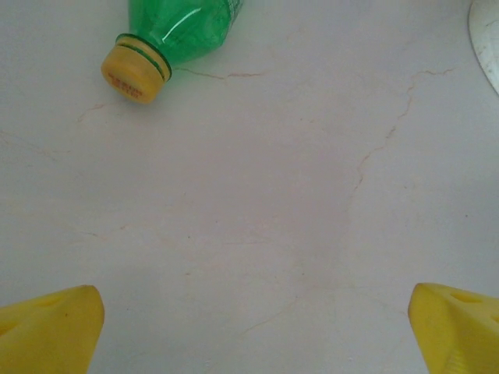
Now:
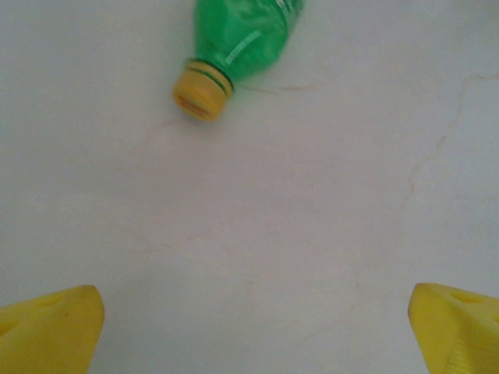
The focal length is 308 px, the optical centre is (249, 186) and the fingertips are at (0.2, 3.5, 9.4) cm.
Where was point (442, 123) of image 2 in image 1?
[392, 115]
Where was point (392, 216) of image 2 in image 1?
[340, 206]
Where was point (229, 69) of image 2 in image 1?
[166, 48]
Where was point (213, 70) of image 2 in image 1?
[147, 48]
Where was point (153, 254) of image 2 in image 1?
[77, 244]
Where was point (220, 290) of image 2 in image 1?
[154, 281]
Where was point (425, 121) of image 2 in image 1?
[375, 113]
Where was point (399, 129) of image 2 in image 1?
[349, 120]
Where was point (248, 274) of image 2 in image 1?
[186, 265]
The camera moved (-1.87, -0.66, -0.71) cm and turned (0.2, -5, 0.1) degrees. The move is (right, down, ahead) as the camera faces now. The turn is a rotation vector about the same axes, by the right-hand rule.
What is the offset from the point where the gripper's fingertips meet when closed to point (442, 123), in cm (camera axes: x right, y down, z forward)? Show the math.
Match in image 1: (392, 115)
Lens distortion: small, but the point shifts too little to triangulate reliably
Estimated depth: about 25.7 cm
Right of the camera: about 16.3 cm
Down from the camera: about -5.3 cm
Offset = (right, down, depth) - fingertips = (16.3, -5.3, 25.7) - (0.2, 3.5, 9.4) = (16.1, -8.8, 16.3) cm
Between the fingers? no
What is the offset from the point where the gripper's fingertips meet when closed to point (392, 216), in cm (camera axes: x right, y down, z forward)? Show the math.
Match in image 1: (340, 206)
Lens distortion: small
Corrected for the turn = (340, 206) rotated by (-0.2, 5, -0.1) degrees = (370, 208)
Shift in x = 370 - 392 = -22 px
Pixels from centre = 370 - 249 = 121 px
Depth = (focal length * move right - pixels from centre * move ahead) / shift = (308 * (-1.87) - 121 * (-0.71)) / (-22) = (-575.96 - (-85.91)) / (-22) = -490.05 / (-22) = 22.3 cm
Right of the camera = (x - centre x) * depth / focal length = (392 - 249) * 22.3 / 308 = 10.4 cm
Down from the camera = (y - centre y) * depth / focal length = (216 - 186) * 22.3 / 308 = 2.2 cm
Offset = (right, down, depth) - fingertips = (10.4, 2.2, 22.3) - (0.2, 3.5, 9.4) = (10.2, -1.3, 12.9) cm
Between the fingers? no
